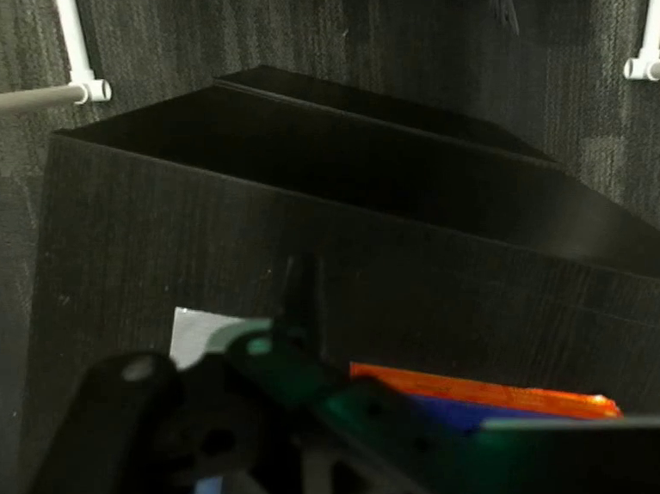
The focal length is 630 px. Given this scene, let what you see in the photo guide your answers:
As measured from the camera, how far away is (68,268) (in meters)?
0.403

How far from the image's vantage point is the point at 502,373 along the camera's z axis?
1.343ft

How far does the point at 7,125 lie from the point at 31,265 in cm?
28.2

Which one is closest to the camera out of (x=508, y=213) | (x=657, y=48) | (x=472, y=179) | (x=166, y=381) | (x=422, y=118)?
(x=166, y=381)

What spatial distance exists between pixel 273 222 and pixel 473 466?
0.319 m

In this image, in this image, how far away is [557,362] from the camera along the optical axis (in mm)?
404

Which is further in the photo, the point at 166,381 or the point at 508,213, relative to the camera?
the point at 508,213

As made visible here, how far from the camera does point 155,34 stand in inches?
48.63

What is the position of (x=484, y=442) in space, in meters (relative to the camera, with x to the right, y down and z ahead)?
(0.020, 0.025, 0.078)

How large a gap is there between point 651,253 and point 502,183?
17.6 centimetres

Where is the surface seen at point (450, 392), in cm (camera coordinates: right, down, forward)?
(7.8, 9.5, 40.3)

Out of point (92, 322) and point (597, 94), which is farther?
point (597, 94)

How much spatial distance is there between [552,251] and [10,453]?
4.940 ft

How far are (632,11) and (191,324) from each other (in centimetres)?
111.3

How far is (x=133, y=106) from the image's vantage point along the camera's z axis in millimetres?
1281

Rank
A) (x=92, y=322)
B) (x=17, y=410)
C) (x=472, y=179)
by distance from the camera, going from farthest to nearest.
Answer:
(x=17, y=410)
(x=472, y=179)
(x=92, y=322)

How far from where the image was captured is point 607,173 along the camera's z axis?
4.058 ft

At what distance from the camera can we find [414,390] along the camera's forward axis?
400 mm

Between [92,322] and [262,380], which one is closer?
[262,380]

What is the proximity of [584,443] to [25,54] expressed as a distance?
1.377 metres

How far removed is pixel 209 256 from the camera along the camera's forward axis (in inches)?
15.53

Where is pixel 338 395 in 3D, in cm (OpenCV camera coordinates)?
(0.1, 2.2, 9.1)

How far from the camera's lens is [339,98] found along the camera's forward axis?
971 mm
